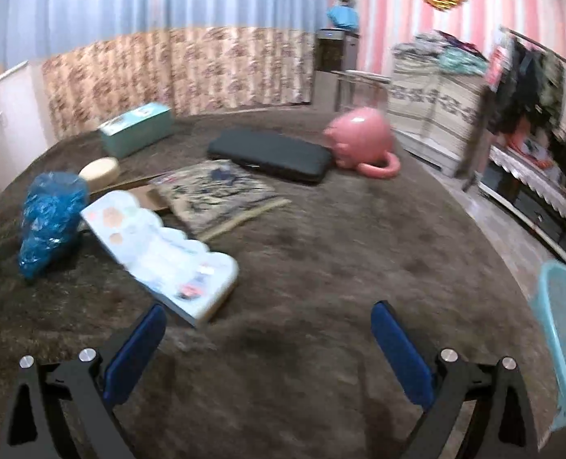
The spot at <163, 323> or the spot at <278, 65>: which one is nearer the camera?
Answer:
the spot at <163, 323>
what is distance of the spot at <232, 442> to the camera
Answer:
0.09 meters
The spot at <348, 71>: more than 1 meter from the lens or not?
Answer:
yes
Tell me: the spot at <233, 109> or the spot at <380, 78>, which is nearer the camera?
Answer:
the spot at <380, 78>
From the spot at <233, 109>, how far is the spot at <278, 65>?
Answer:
0.72 meters
